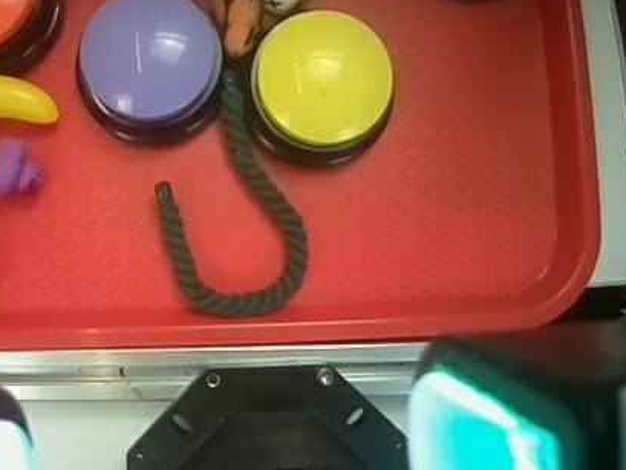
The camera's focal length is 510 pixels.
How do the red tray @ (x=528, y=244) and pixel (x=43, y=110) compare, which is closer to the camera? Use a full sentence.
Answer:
Comparing the red tray @ (x=528, y=244) with pixel (x=43, y=110), the nearer to the camera is pixel (x=43, y=110).
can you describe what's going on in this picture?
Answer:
a red tray holds a few colorful items, including a purple and a yellow domed button with dark bases and a dark green twisted rope. some toy-like things, such as a yellow banana-shaped piece and a small purple object, sit near the left edge. at the bottom there's a metal rail, some black hardware and a blurry part glowing teal.
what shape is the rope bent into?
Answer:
a hook, like a letter j
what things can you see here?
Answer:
domed buttons, a rope, small toy-like items, a tray, black hardware
